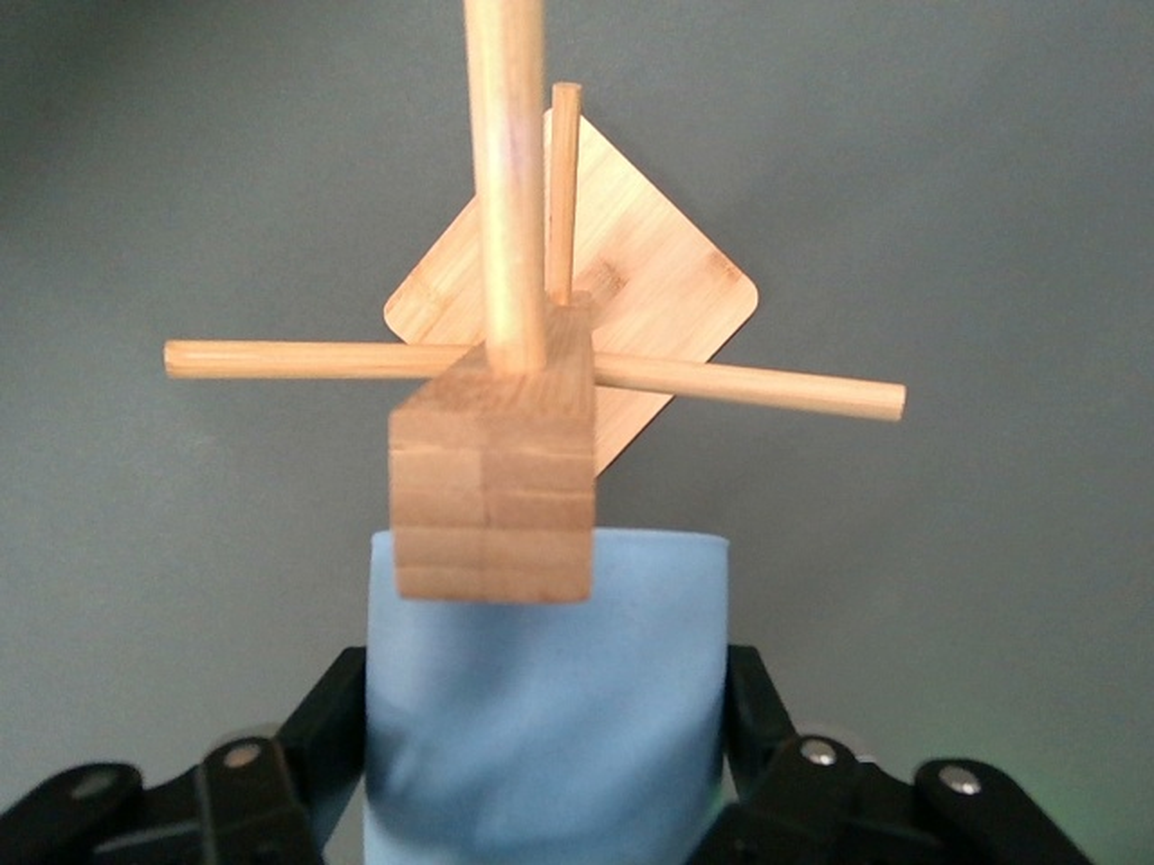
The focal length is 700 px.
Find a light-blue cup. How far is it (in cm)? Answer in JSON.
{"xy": [543, 734], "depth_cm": 11.6}
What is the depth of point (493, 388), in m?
0.097
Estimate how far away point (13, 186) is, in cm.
40.2
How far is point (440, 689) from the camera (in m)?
0.117
